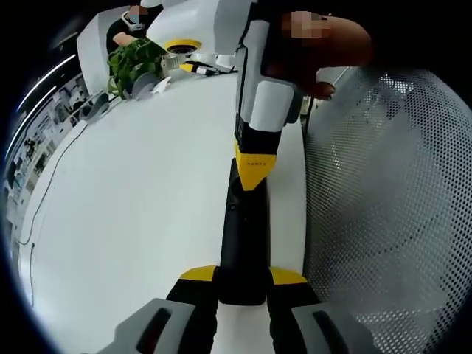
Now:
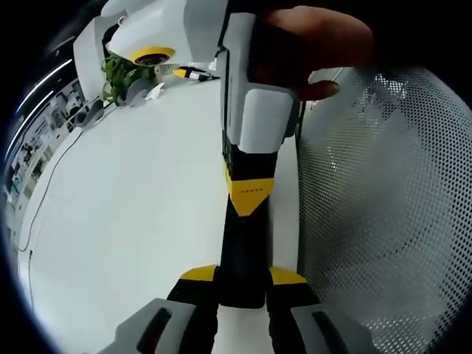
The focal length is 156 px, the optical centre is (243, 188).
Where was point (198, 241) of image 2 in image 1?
[202, 234]
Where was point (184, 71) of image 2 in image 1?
[190, 66]
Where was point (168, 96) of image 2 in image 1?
[175, 90]
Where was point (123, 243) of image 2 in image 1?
[126, 234]
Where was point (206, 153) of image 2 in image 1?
[213, 146]
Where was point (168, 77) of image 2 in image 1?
[175, 71]
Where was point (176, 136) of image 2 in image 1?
[182, 129]
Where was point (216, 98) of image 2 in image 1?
[223, 93]
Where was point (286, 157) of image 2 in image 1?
[293, 153]
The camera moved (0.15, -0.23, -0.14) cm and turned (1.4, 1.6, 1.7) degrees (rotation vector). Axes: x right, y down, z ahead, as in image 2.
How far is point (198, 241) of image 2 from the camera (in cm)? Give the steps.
In image 1: (202, 234)
Lens distortion: small
Without the rotation = (202, 234) rotated by (-1.4, -1.6, -1.7) degrees = (198, 240)
Parallax in y = 240 - 241 = -1 px, too small to triangulate
Estimated depth ≈ 13.2 cm
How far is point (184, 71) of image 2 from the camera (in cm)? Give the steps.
In image 1: (190, 66)
Lens distortion: too large to triangulate
Estimated depth ≈ 39.5 cm
